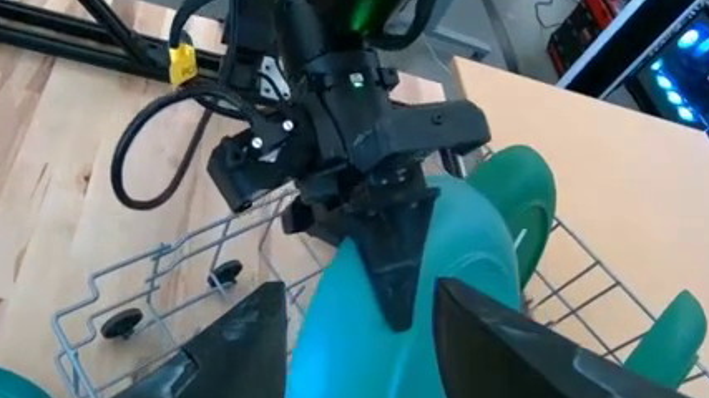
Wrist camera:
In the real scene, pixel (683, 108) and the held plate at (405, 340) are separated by 128.5 inches, point to point.
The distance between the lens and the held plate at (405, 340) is 12.1 inches.
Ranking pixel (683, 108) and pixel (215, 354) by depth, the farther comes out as pixel (683, 108).
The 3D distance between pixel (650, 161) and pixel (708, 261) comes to 10.2 inches.
